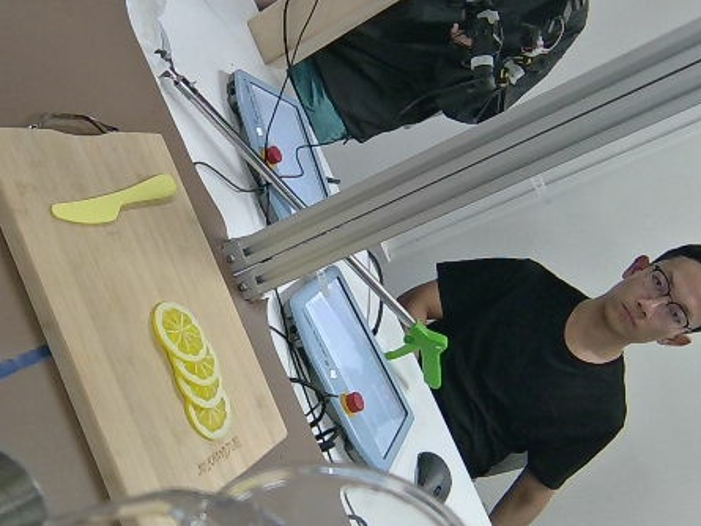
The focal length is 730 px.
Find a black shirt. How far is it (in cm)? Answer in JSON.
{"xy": [536, 369], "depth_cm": 163.7}
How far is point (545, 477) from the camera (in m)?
1.68
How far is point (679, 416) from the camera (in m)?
2.41
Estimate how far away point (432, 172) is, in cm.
66.3
